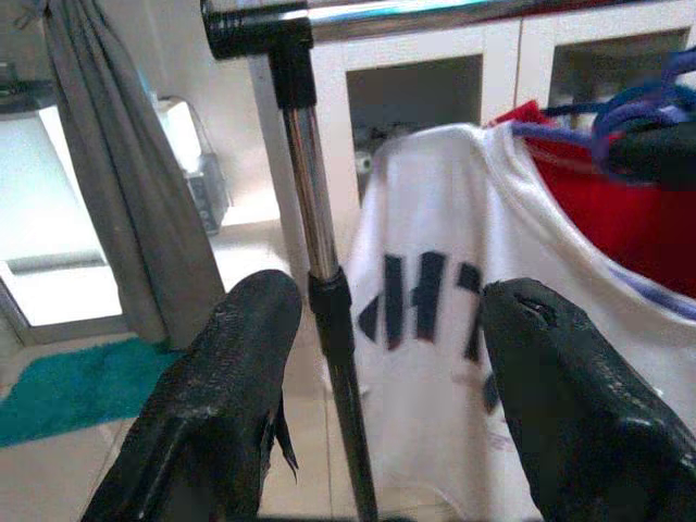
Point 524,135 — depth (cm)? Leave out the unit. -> 30.2
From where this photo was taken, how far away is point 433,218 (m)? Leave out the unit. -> 0.362
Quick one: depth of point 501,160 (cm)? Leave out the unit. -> 29.9
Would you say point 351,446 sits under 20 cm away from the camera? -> No.
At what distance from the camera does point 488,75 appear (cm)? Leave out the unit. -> 78.0
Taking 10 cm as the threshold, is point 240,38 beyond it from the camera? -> Yes.
